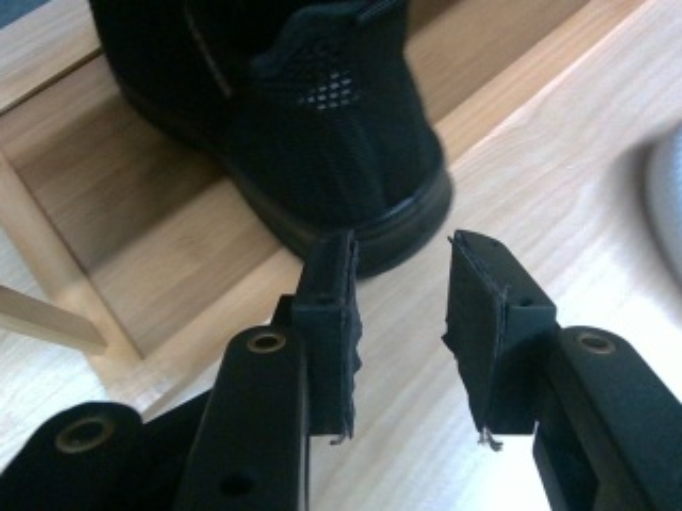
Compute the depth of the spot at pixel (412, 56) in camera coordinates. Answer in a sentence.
Its depth is about 11.0 in.
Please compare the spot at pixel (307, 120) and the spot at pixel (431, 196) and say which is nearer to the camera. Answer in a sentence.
The spot at pixel (307, 120) is nearer the lens.
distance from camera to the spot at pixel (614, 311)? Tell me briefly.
8.4 in or so.
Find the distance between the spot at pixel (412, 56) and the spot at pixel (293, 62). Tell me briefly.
Estimated: 6.9 in.
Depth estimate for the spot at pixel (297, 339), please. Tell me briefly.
2.9 in, roughly.
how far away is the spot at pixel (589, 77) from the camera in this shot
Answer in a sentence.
The spot at pixel (589, 77) sits about 10.4 in away.
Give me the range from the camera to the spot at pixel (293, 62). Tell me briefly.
Around 5.0 in.
